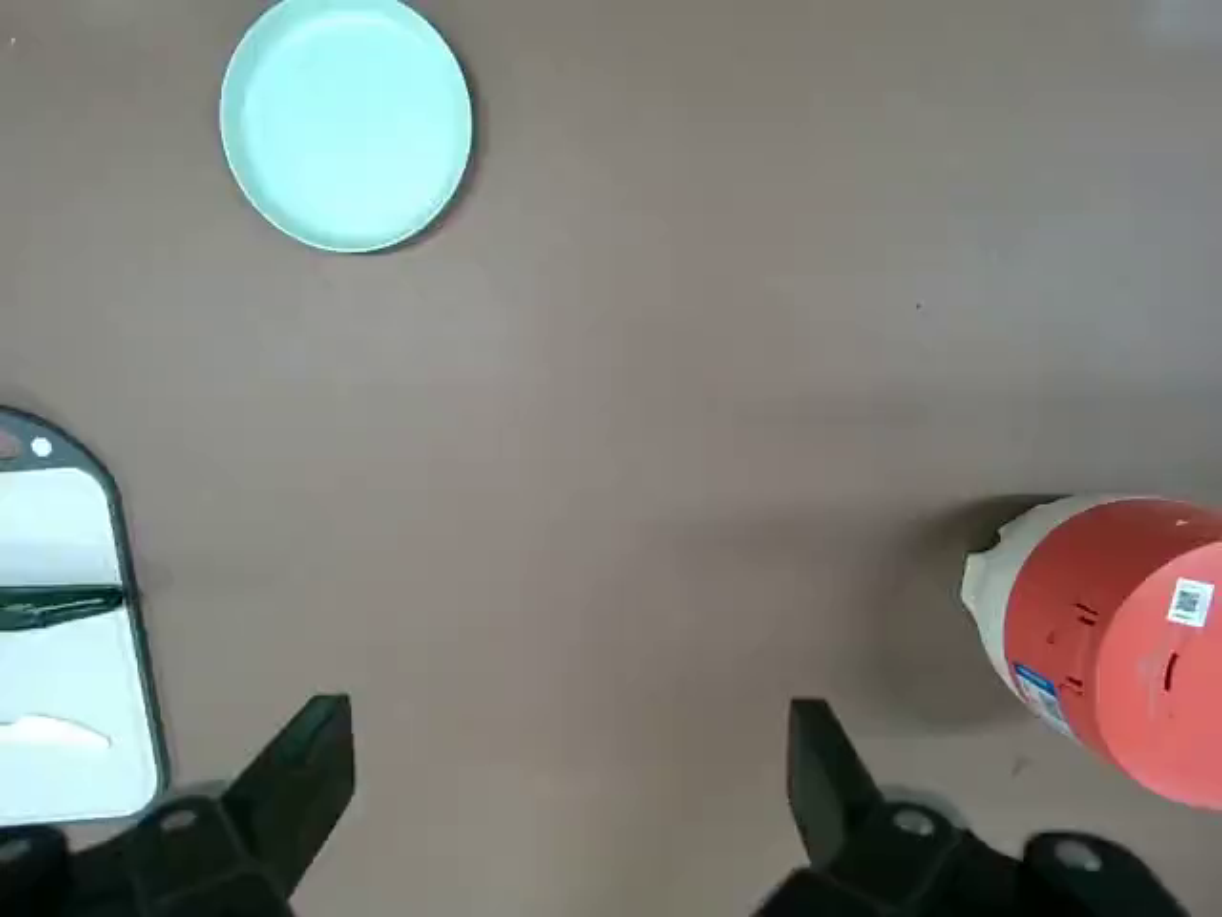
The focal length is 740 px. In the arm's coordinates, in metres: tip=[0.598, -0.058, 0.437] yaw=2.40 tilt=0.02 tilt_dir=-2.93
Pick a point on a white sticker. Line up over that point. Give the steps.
White sticker: at (1190, 602)
Where the gripper would land: (607, 471)
Offset right in the image ≈ 0.336 m
Offset up in the image ≈ -0.059 m
Image right, in the arm's axes = (cos(yaw), sin(yaw)) = (cos(2.40), sin(2.40)) = (-0.737, 0.675)
Image up, in the arm's axes = (-sin(yaw), cos(yaw)) = (-0.675, -0.737)
Move = offset right * image right + offset up * image up = 0.336 * (-0.737, 0.675) + (-0.059) * (-0.675, -0.737) = (-0.208, 0.270) m
Goal = tip + move = (0.598, -0.058) + (-0.208, 0.270) = (0.390, 0.212) m
Distance to move = sqrt((-0.208)^2 + 0.270^2) = 0.341 m
Already lined up (within 0.02 m)? 0.341 >= 0.02, so no
